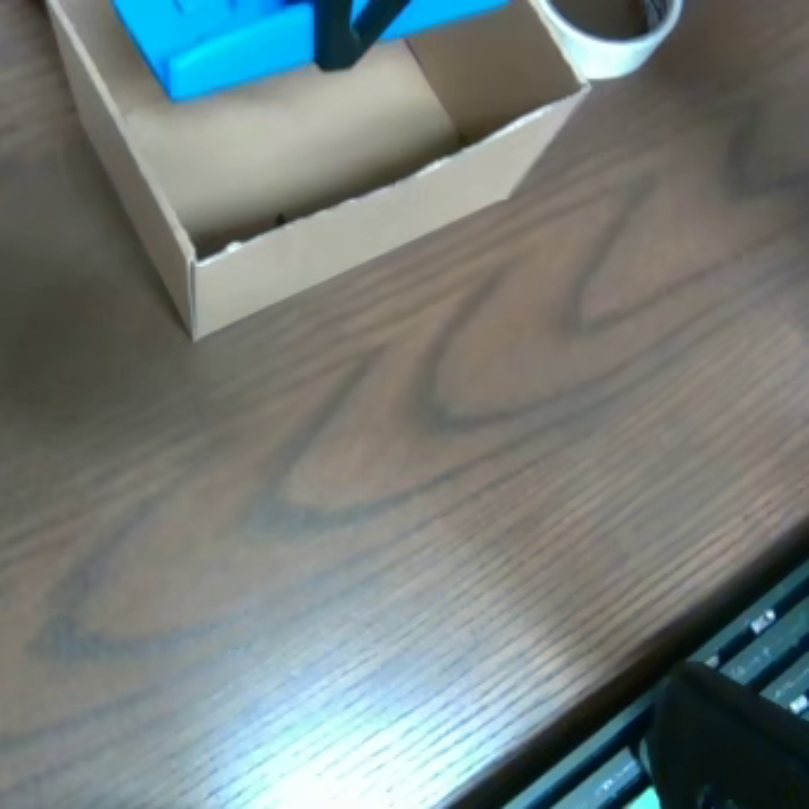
With col = int(2 * x / width), which index would the box at [281, 177] get, column 0 or column 1?
Options: column 0 | column 1

column 0

If I pad the canvas so the box at [281, 177] ends up centred, which side needs no padding, left or right?
Options: right | left

right

Would the tape roll at [605, 58] get closer to the centre if the camera's view shifted left?
Options: no | yes

no

